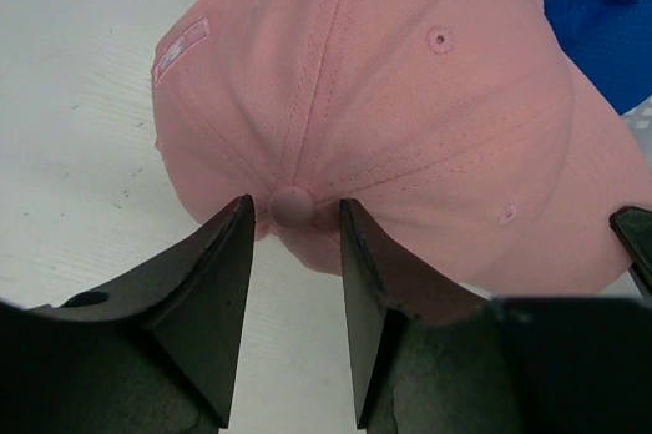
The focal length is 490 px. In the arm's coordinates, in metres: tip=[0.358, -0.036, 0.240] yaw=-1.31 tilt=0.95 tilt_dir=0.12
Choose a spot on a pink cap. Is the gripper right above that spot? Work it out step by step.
Pink cap: pixel (380, 62)
Spot straight below the gripper: (297, 204)
Gap right in the image ≈ 0.024 m
Gap up in the image ≈ 0.043 m
Image right, in the arm's axes = (cos(yaw), sin(yaw)) = (cos(-1.31), sin(-1.31)) = (0.258, -0.966)
Image up, in the arm's axes = (-sin(yaw), cos(yaw)) = (0.966, 0.258)
Move = gap right × image right + gap up × image up = 0.024 × (0.258, -0.966) + 0.043 × (0.966, 0.258) = (0.048, -0.012) m
Goal = tip + move = (0.358, -0.036) + (0.048, -0.012) = (0.406, -0.048) m
Length of the move = √(0.048² + (-0.012)²) = 0.049 m
Lined up (within 0.02 m)? 0.049 ≥ 0.02, so no
